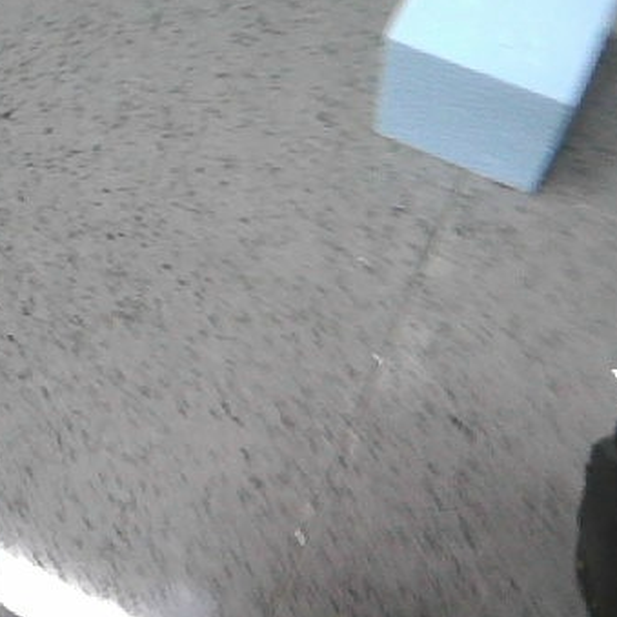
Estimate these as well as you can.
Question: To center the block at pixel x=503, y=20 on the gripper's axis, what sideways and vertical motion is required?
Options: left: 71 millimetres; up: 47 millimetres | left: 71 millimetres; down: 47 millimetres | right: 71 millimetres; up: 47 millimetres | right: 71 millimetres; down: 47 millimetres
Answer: right: 71 millimetres; up: 47 millimetres

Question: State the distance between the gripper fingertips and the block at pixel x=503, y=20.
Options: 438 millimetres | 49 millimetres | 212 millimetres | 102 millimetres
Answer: 212 millimetres

